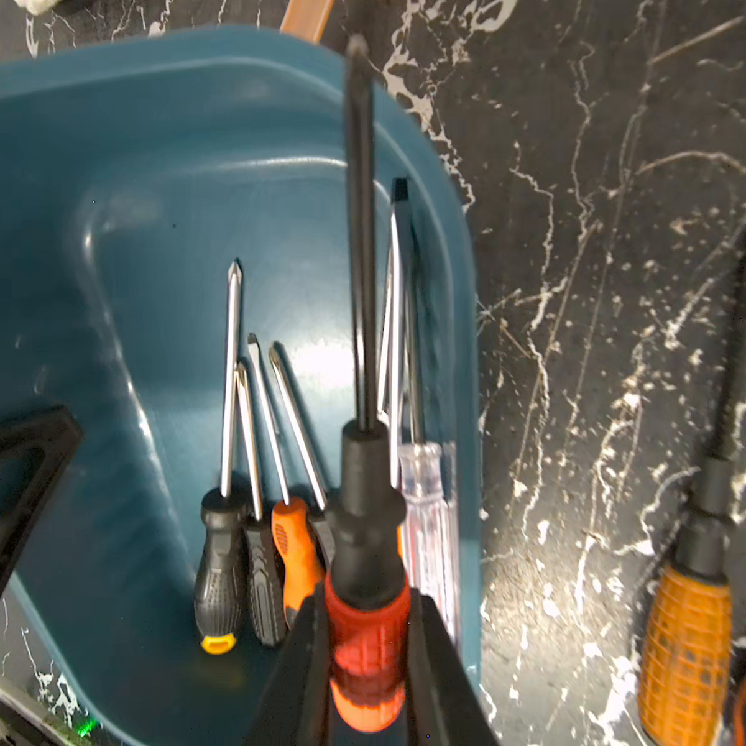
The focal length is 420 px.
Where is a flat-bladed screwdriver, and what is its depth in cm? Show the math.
Position in the image: (267, 615)
Edges: (241, 360), (270, 646)
Size in pixels = sqrt((270 - 241)^2 + (646 - 360)^2) = 287 px
Real size ≈ 13.9 cm
Distance from the camera = focal length * real size / size in pixels = 420 * 13.9 / 287 = 20.3 cm
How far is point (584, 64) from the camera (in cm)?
16.6
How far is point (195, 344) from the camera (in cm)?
18.7
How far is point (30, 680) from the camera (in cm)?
38.5
